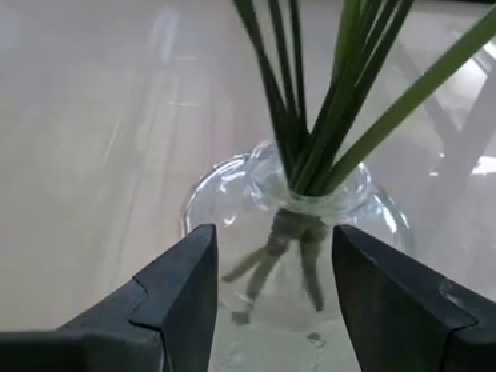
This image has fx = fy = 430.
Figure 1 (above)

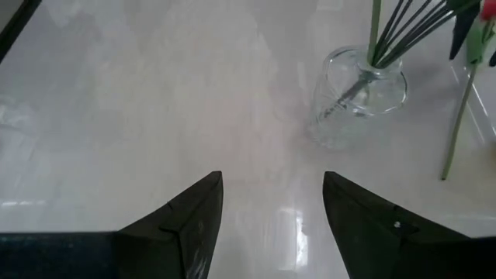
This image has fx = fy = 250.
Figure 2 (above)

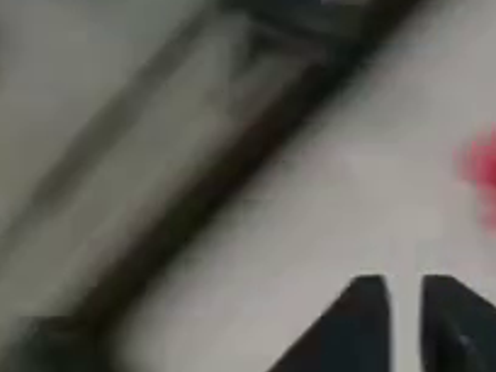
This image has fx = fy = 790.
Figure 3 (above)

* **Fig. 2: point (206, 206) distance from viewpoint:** 7.7 centimeters
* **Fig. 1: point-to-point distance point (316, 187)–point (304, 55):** 30.8 centimeters
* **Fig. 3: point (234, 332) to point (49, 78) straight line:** 196.6 centimeters
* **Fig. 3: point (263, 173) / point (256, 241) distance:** 2.8 centimeters
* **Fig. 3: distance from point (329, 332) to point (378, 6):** 22.3 centimeters
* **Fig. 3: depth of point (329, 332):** 8.6 centimeters
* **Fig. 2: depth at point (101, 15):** 32.5 centimeters
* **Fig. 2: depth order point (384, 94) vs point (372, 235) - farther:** Point (384, 94)
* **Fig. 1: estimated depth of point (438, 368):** 6.2 centimeters
